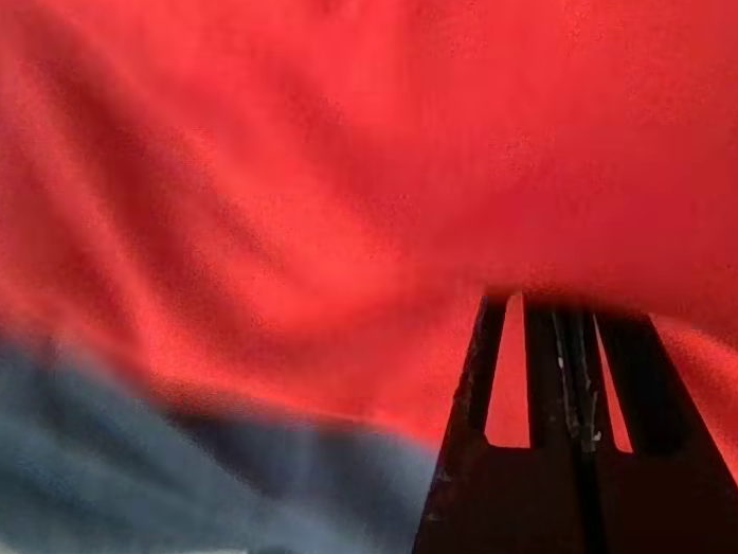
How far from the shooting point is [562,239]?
116mm

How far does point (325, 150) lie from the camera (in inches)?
4.93

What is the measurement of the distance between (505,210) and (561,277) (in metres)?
0.016

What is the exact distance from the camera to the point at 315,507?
0.214 meters

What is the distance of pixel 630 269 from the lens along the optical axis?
4.48 inches

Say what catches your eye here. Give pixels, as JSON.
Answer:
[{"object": "garment", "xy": [552, 67]}]

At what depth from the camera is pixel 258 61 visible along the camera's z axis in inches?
4.72

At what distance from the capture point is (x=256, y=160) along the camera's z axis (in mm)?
132

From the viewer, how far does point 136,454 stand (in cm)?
23.2

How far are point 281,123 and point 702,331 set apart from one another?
0.277 ft

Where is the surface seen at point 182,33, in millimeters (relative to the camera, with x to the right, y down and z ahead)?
(-31, -42, 122)

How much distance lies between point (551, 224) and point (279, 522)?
14.6cm

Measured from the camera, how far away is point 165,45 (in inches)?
4.92

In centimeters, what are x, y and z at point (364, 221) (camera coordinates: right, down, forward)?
(0.0, -1.0, 13.0)
